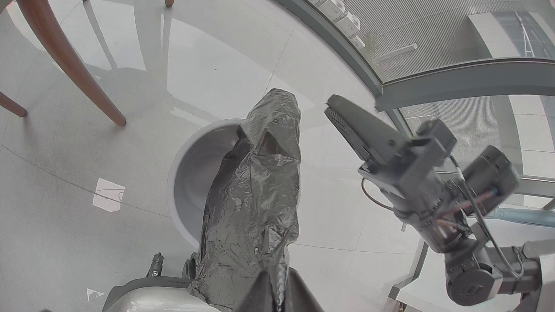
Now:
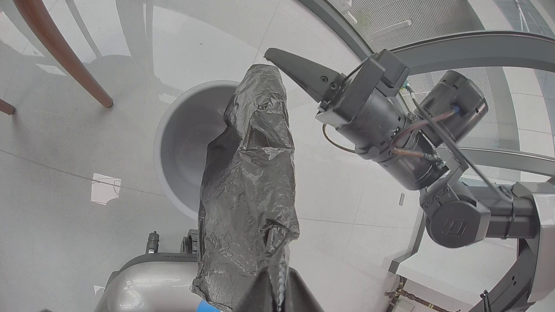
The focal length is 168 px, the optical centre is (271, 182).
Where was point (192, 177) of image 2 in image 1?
[198, 201]
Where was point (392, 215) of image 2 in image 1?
[394, 240]
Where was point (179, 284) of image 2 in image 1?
[182, 308]
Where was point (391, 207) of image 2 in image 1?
[393, 233]
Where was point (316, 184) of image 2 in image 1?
[320, 211]
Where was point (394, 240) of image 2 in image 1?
[395, 266]
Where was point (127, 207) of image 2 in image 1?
[133, 225]
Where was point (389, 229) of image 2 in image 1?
[391, 254]
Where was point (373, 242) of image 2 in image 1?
[374, 268]
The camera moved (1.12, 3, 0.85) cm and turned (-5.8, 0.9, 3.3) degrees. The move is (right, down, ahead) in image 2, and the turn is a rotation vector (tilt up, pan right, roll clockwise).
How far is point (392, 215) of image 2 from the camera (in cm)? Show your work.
Match in image 1: (394, 240)
Lens distortion: too large to triangulate
Depth by eye ≈ 116.3 cm
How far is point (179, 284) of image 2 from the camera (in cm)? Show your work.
Match in image 1: (182, 308)
Lens distortion: too large to triangulate
Depth by eye ≈ 22.5 cm
